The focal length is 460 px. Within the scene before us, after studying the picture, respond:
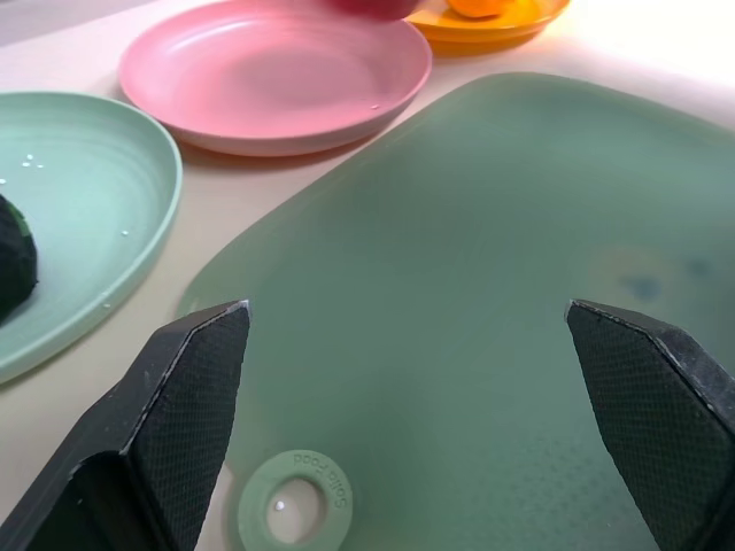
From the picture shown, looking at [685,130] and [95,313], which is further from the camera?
[685,130]

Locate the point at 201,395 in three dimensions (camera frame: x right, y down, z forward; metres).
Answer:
(-0.027, 0.020, 0.075)

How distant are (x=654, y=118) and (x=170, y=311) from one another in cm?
29.9

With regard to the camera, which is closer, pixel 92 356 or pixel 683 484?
pixel 683 484

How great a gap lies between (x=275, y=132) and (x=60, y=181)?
117 mm

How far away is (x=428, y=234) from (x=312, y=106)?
0.132 metres

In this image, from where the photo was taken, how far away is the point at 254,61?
323 millimetres

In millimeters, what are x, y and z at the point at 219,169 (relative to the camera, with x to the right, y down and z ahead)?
(-81, -60, 249)

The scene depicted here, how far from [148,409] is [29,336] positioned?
0.488 feet

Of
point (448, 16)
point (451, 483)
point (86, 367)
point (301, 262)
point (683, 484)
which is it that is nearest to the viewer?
point (683, 484)

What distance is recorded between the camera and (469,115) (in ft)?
0.928

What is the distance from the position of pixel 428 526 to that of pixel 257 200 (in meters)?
0.169

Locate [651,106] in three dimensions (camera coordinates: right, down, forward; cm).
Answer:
(18.4, -11.1, 28.9)

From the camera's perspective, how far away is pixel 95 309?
17.2 cm

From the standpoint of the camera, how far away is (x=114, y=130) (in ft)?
0.821

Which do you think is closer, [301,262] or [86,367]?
[86,367]

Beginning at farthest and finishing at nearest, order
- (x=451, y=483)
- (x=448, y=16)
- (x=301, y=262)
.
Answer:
(x=448, y=16), (x=301, y=262), (x=451, y=483)

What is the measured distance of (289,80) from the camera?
308 millimetres

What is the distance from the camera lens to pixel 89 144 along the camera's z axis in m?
0.249

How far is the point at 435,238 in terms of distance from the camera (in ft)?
0.701

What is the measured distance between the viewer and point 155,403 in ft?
0.204

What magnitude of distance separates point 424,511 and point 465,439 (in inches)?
1.06

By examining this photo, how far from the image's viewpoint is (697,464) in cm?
6.2
